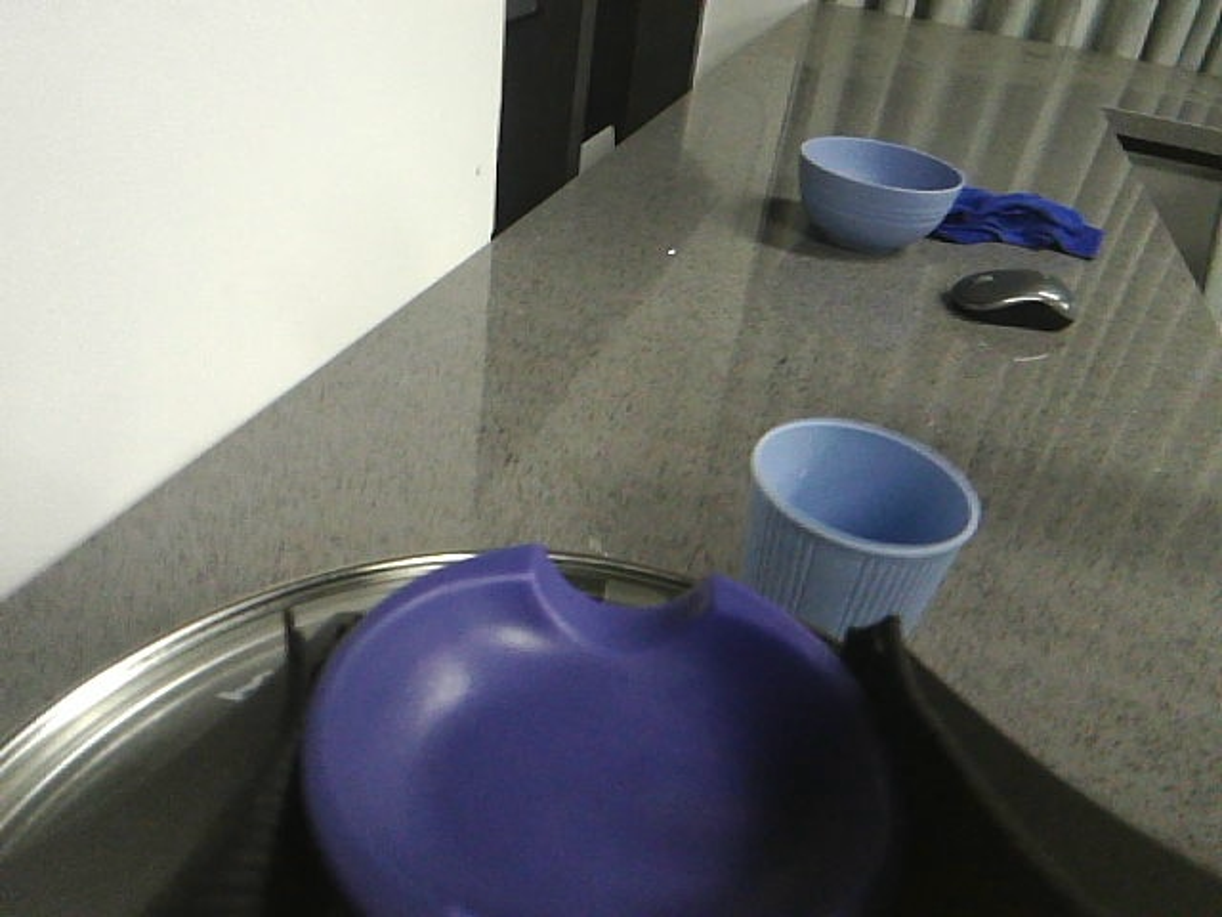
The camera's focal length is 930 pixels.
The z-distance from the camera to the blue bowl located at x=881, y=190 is 77.6cm.
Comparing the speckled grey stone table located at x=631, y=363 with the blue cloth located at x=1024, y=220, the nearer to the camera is the speckled grey stone table.
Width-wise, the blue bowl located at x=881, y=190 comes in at 13.1cm.
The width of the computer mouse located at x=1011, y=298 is 4.3cm.
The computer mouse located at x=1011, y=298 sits 73.1cm from the camera.
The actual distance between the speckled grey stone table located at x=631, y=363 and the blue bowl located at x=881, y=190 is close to 30.8cm.
